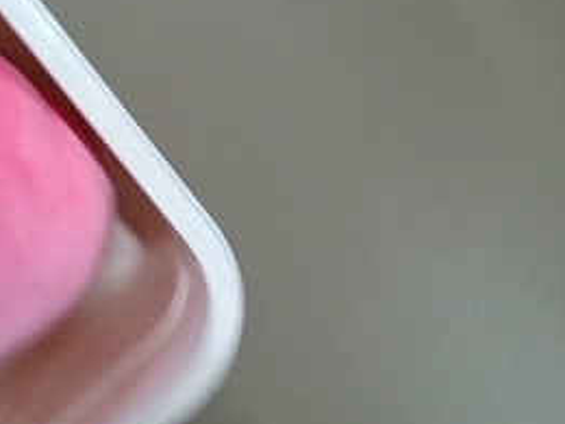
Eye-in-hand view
(1) How far from point (398, 385) is point (192, 133)? In inches, please. Roughly is fine.
Solution: ~8 in
(2) At what distance from the camera does point (557, 268) appear? In inches, please. Roughly is fine.
Solution: ~22 in
(3) Estimate how far from the lens point (257, 157) is. In inches, please. Roughly is fine.
Solution: ~19 in
(4) I want to know how far point (557, 268) is from point (503, 9). In inches, please. Roughly is fine.
Solution: ~7 in
(5) Please identify which of point (398, 385) and point (192, 133) is nearest the camera.
Solution: point (192, 133)
(6) How much distance lies between point (505, 290) and point (257, 157), point to point? In inches, please. Roughly is fine.
Solution: ~7 in
(7) Give me the depth of point (529, 168). In inches, please. Roughly is fine.
Solution: ~21 in
